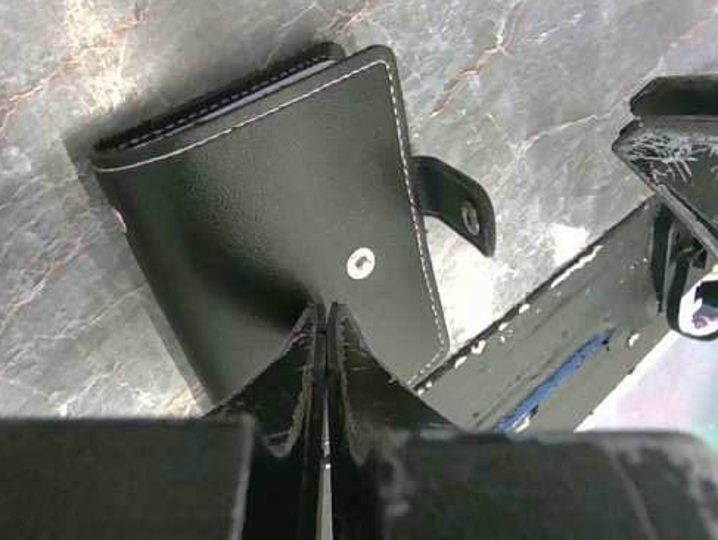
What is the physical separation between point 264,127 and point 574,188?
180mm

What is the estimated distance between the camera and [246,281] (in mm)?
142

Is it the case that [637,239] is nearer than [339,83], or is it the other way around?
[339,83]

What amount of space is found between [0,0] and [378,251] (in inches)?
4.12

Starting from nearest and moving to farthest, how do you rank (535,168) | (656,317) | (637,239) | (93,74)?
(93,74) → (535,168) → (637,239) → (656,317)

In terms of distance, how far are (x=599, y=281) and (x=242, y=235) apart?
23.1 cm

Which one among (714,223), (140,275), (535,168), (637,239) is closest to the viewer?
(140,275)

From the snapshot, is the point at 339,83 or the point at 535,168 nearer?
the point at 339,83

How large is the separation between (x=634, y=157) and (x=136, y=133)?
0.445ft

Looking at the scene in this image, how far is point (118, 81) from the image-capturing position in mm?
125

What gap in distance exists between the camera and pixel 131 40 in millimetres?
124

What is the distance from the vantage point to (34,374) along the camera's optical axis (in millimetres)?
136

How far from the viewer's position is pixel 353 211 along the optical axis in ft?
0.50

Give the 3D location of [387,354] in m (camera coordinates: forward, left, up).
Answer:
(0.182, -0.009, -0.026)

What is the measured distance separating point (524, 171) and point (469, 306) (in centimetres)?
5.9

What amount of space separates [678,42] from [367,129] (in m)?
0.22

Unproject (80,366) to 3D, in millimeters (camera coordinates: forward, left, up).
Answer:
(142, 70, -24)

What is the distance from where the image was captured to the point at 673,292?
0.36 m

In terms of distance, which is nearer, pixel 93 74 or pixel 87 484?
pixel 87 484

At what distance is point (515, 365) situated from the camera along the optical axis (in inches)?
11.07

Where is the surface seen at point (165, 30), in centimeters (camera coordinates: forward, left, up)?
(12.8, 4.4, 5.5)

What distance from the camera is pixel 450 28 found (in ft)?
0.60

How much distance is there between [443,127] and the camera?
197 millimetres
